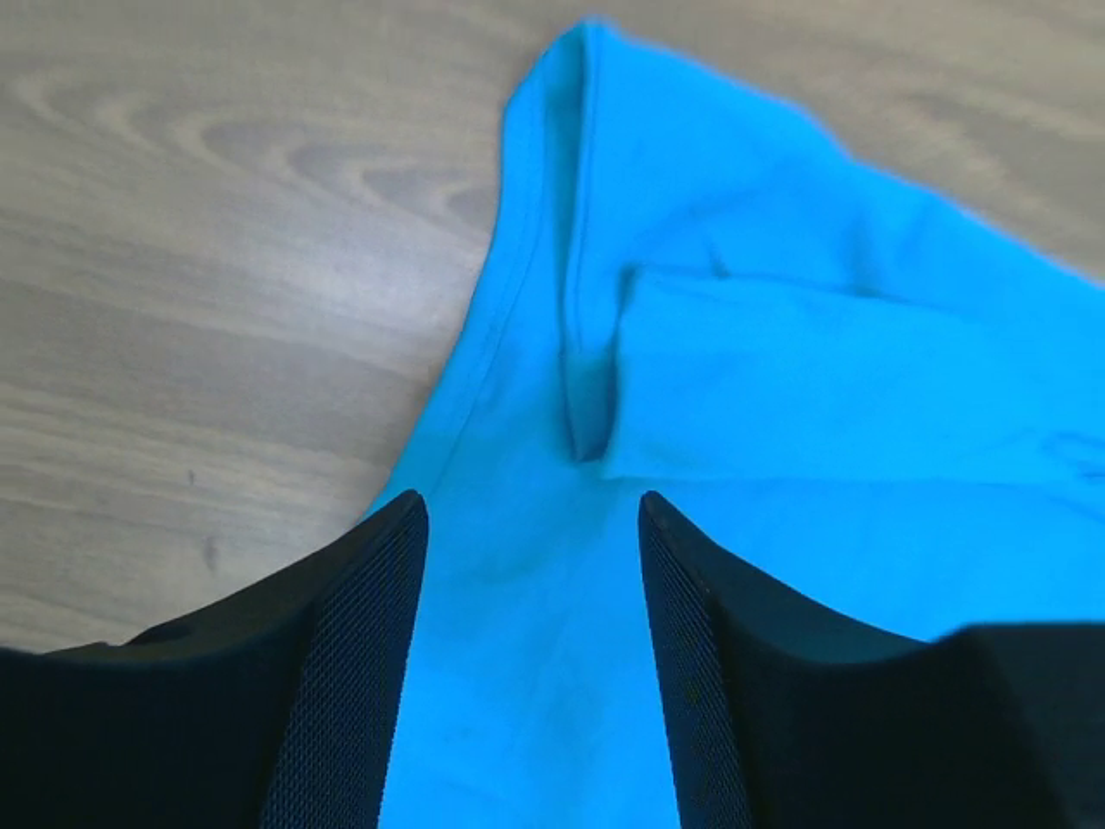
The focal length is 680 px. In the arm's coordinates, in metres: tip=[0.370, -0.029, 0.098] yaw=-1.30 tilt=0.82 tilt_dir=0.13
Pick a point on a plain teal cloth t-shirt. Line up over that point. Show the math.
Plain teal cloth t-shirt: at (743, 323)
Spot straight below the gripper: (504, 463)
Gap right in the picture: about 0.082 m
Gap up in the picture: about 0.047 m
Picture right, in the arm's axes = (cos(yaw), sin(yaw)) = (cos(-1.30), sin(-1.30)) = (0.267, -0.964)
Picture up, in the arm's axes = (-sin(yaw), cos(yaw)) = (0.964, 0.267)
Move = gap right * picture right + gap up * picture up = 0.082 * (0.267, -0.964) + 0.047 * (0.964, 0.267) = (0.067, -0.066) m
Target = tip + move = (0.370, -0.029) + (0.067, -0.066) = (0.437, -0.095) m
Length of the move = sqrt(0.067^2 + (-0.066)^2) = 0.094 m
Lined up before moving (within 0.02 m)? 0.094 >= 0.02, so no
